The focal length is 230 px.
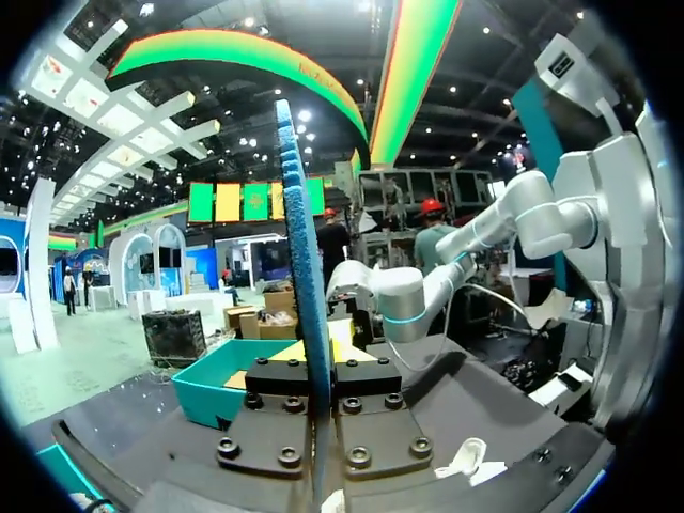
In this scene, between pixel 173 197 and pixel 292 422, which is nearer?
pixel 292 422

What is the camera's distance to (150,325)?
6.762 ft

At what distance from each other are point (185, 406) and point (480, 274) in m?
3.061

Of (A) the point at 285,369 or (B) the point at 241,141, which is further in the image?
(B) the point at 241,141

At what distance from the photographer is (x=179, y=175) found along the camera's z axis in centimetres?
617.8

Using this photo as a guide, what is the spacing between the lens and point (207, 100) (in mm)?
3735

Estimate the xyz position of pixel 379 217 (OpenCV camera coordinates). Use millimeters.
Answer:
(531, -454, 2614)

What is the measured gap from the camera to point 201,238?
6.147 meters

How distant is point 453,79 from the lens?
3298mm

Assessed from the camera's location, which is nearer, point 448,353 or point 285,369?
point 285,369

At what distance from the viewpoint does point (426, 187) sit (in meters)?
2.385

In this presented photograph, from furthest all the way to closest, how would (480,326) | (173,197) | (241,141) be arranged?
(173,197), (241,141), (480,326)

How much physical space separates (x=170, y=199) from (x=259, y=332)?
21.651 ft

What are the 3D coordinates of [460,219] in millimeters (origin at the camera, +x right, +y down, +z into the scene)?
(1534, -446, 2453)

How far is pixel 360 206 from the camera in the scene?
245.2 centimetres

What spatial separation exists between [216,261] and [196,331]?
4.147 m

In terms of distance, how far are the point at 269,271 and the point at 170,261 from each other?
2.929 meters

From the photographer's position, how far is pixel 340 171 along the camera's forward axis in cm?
645.0

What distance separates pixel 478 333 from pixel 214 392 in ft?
9.817

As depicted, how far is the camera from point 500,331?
2.246 meters

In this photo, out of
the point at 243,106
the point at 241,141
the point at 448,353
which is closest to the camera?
the point at 448,353

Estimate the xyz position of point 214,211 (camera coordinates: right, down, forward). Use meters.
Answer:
(-3.698, -1.378, 6.161)

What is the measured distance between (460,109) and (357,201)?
182.35 inches
